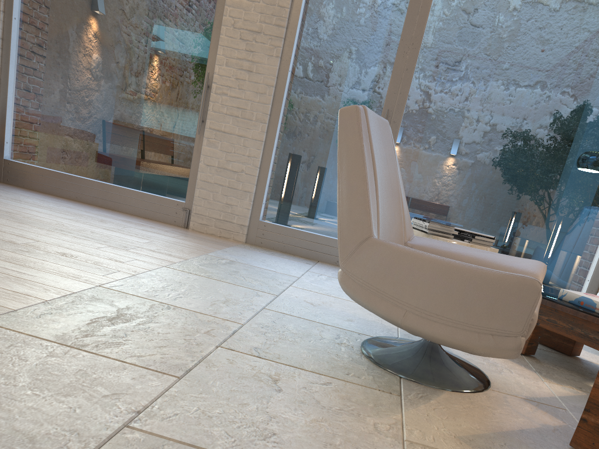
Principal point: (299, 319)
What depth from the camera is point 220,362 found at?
1.76m

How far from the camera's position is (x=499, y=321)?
1.64 m

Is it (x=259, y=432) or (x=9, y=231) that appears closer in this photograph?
(x=259, y=432)

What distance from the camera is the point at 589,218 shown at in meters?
4.15

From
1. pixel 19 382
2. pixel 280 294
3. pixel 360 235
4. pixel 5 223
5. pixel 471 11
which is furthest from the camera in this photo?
pixel 471 11

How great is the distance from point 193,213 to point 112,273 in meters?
2.16

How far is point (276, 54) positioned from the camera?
4.19 metres

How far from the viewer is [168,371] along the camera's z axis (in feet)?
5.25

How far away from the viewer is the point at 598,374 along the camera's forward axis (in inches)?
65.1

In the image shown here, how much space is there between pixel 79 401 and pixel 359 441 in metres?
0.75

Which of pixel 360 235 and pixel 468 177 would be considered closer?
pixel 360 235

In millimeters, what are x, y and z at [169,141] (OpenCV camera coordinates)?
(-1169, -1605, 4602)

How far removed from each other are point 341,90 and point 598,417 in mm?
3483

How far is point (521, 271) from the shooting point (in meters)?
2.35

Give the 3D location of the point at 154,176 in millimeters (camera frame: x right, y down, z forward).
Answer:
(-1334, -1315, 4699)

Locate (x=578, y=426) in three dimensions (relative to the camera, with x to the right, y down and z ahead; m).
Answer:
(0.93, 0.36, 1.70)

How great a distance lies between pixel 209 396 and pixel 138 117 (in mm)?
3902

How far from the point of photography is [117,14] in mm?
4430

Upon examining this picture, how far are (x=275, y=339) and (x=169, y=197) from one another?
3055 millimetres

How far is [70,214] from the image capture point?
404cm

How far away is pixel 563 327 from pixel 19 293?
2551 millimetres

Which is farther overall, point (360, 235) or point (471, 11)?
point (471, 11)

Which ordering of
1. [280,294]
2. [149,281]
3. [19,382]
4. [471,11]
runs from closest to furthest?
[19,382]
[149,281]
[280,294]
[471,11]
